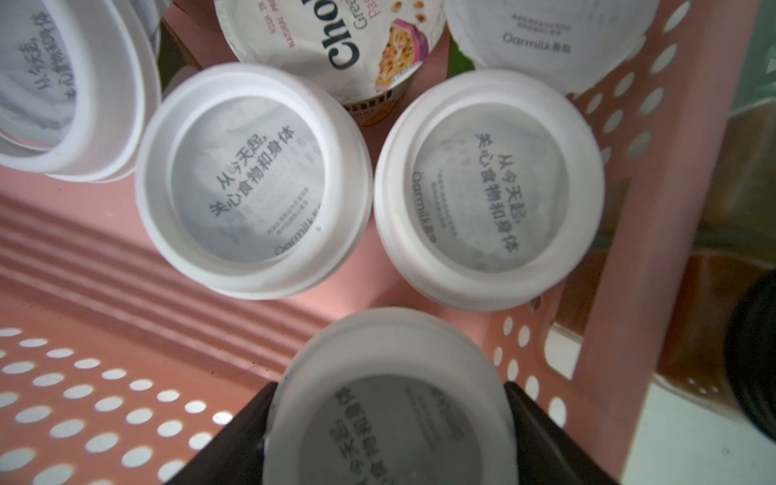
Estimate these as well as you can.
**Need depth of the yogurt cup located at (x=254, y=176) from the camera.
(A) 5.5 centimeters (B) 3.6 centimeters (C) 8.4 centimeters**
C

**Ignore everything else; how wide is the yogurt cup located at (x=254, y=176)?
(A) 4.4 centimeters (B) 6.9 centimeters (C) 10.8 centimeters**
B

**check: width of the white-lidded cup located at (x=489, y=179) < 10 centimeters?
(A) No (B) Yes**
B

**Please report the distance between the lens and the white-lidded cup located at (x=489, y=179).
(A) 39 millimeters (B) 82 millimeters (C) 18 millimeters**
B

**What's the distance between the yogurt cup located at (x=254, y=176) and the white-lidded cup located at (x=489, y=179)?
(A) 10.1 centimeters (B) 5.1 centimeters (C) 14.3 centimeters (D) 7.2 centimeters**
D

